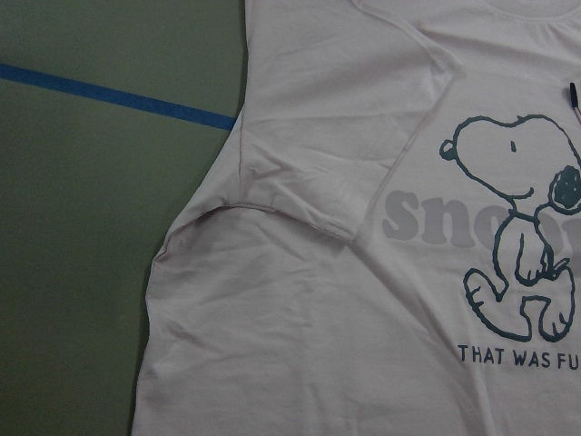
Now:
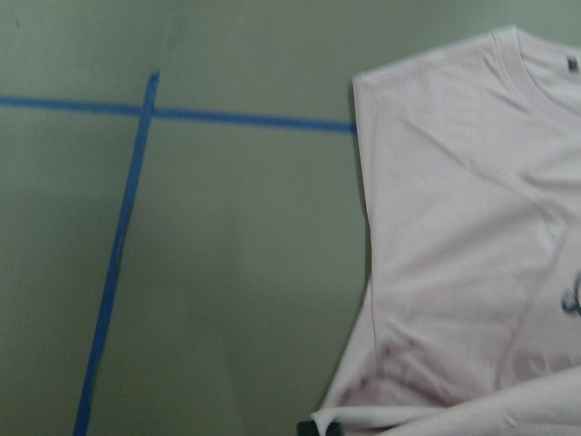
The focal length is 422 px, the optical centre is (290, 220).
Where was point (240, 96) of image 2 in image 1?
[92, 55]
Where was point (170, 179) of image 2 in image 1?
out of view
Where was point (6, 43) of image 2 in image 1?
out of view
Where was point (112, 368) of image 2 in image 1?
out of view
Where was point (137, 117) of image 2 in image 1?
out of view
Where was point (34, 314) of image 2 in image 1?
out of view
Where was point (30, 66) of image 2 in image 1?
out of view
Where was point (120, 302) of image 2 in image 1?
out of view
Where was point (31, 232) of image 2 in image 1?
out of view
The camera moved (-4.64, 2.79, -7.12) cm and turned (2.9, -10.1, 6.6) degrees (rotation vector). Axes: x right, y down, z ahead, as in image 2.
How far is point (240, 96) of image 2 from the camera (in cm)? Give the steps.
In image 1: (92, 55)
Lens distortion: small
Without the rotation = (92, 55) rotated by (-2.9, 10.1, -6.6) degrees = (164, 107)
Shift in x = 164 − 240 = -76 px
Pixels from centre = 164 − 290 = -126 px
Depth = (focal length × move right − pixels from centre × move ahead) / shift = (422 × (-4.64) − (-126) × (-7.12)) / (-76) = (-1958.08 − 897.12) / (-76) = -2855.2 / (-76) = 37.6 cm
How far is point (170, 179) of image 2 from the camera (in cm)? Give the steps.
In image 1: out of view, so can't triangulate
Depth by eye ≈ 35.8 cm
